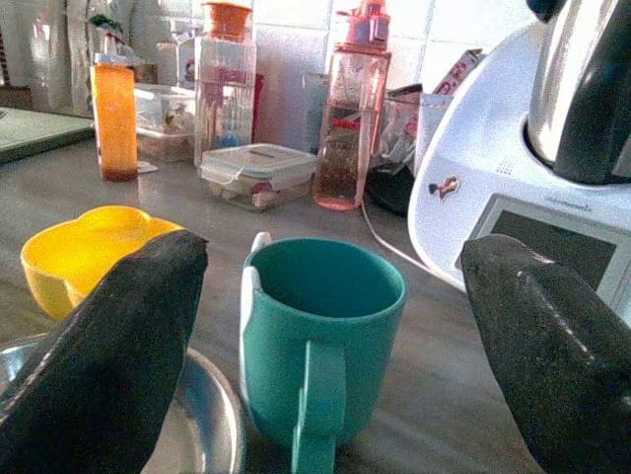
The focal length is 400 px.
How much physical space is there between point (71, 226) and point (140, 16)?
83.3cm

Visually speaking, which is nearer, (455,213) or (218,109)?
(455,213)

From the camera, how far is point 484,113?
0.421 meters

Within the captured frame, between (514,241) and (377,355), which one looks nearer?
(514,241)

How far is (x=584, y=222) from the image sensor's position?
0.328m

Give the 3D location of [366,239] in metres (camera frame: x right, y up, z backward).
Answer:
(0.061, -0.012, -0.475)

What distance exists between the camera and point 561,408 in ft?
0.211

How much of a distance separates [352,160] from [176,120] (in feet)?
1.030

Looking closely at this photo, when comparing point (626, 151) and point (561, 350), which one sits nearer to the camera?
point (561, 350)

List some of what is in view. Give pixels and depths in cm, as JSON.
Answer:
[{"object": "mug", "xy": [321, 331], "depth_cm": 16.2}]

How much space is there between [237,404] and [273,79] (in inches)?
27.57

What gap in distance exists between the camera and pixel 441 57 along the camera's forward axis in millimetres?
610

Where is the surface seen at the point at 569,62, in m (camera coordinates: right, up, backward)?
(0.224, 0.146, -0.350)

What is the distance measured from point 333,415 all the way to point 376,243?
326 millimetres

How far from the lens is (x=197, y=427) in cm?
18.9

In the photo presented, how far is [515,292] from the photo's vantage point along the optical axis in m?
0.075

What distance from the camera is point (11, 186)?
50.6 cm

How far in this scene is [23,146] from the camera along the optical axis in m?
0.614
